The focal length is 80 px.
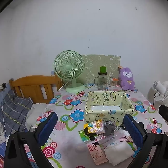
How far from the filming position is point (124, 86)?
2.015 feet

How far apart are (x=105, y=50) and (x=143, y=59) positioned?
429mm

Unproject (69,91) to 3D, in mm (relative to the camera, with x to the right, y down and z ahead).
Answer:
(-117, 61, 643)

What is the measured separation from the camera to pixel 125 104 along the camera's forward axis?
12.98 inches

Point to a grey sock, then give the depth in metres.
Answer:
[109,127], 0.238 metres

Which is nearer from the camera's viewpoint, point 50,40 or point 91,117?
point 91,117

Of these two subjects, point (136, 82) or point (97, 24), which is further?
point (136, 82)

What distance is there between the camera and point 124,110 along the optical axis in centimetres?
25.4

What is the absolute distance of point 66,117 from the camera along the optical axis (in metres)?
0.378

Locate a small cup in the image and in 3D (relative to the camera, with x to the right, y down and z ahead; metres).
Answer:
(114, 82), at (0.265, -0.016, 0.670)

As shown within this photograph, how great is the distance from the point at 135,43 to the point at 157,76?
50.4cm

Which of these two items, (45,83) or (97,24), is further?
(45,83)

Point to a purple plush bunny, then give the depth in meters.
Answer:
(127, 79), 0.609 meters

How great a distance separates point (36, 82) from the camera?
2.649 feet

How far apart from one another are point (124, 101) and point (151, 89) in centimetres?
73.6

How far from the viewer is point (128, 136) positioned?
221mm

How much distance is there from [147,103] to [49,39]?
1.015 m

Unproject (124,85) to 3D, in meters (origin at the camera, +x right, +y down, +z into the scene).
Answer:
(0.344, 0.008, 0.610)

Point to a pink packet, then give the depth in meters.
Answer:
(98, 153), 0.181 meters

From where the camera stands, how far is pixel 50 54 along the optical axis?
2.341 ft

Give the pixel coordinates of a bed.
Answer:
(15,108)

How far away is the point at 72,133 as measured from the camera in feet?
0.921

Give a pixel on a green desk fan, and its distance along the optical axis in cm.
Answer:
(69, 73), 53.7 cm
